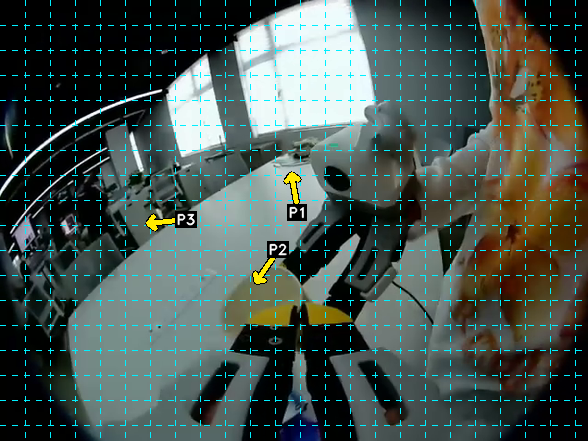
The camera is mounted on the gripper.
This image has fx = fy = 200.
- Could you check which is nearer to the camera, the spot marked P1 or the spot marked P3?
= spot marked P1
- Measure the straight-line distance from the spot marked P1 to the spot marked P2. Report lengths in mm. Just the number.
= 1066
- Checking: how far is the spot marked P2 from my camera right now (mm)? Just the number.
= 146
